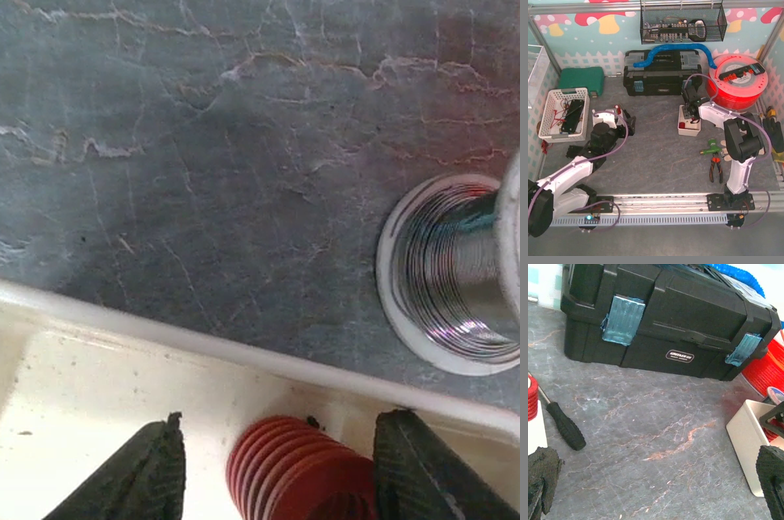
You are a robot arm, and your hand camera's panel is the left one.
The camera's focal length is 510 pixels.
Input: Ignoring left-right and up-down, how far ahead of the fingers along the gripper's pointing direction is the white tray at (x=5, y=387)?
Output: 2.5 cm from the fingertips.
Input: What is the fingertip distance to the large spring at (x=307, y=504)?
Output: Close to 1.3 cm.
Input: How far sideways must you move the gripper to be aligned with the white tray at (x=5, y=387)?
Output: From here, 6.4 cm left.
